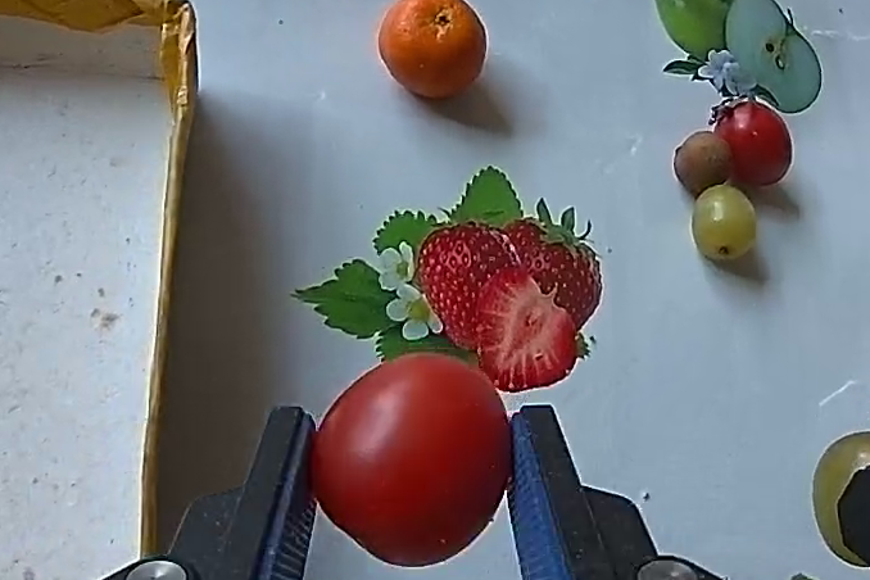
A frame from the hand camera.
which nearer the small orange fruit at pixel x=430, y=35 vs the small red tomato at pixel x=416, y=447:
The small red tomato.
